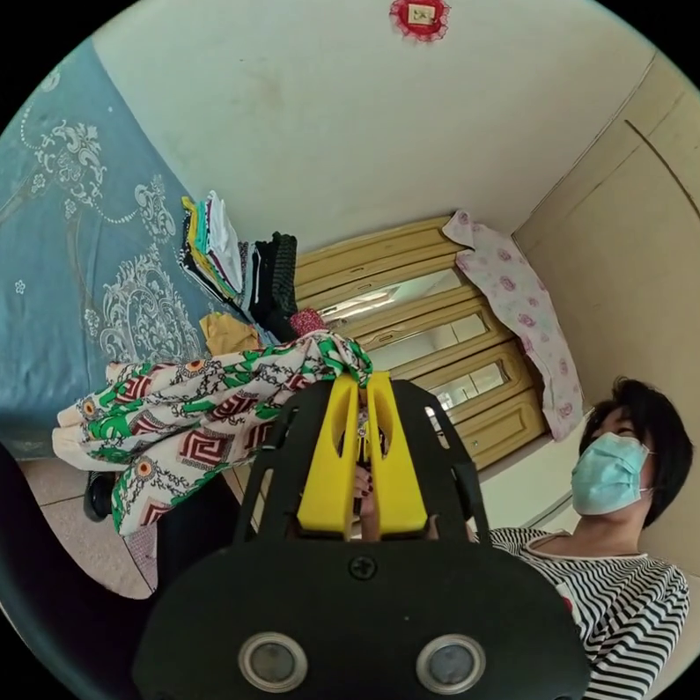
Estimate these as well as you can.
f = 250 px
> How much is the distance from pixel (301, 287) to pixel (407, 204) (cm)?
Approx. 115.8 centimeters.
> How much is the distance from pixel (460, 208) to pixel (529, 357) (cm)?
Approx. 158.8 centimeters.
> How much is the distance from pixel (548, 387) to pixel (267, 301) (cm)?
Approx. 218.2 centimeters.
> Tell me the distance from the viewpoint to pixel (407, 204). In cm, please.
Approx. 194.0 centimeters.
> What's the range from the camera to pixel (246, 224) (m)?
Approx. 1.562 meters.
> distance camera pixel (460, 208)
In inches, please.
Approx. 84.1 inches.
